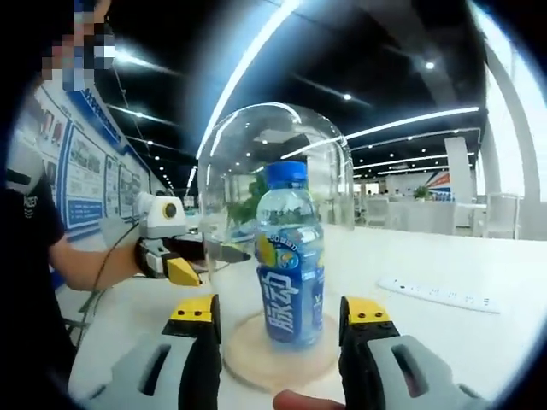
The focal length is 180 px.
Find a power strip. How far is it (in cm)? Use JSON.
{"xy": [391, 284], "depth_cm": 31.9}
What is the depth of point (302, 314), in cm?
15.5
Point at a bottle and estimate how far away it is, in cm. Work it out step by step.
Position in the image: (289, 231)
Edges: (256, 256), (322, 255)
Size in the image = √((322 - 256)² + (256 - 255)²) = 66 px
Physical size ≈ 6.1 cm
Distance from the camera = focal length × physical size / size in the image = 180 × 6.1 / 66 = 16.6 cm
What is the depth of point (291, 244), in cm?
14.9
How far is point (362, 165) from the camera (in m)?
4.710
